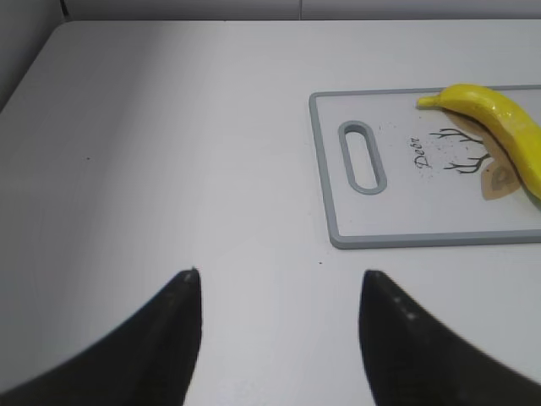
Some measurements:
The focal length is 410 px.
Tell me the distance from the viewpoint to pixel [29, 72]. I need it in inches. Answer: 22.7 inches
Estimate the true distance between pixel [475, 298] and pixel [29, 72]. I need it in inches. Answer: 24.0 inches
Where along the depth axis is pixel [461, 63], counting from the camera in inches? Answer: 22.7 inches
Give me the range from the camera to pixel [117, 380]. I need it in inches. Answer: 2.7 inches
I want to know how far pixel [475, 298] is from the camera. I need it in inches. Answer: 14.2 inches
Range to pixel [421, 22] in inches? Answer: 25.5 inches
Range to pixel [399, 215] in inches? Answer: 16.2 inches
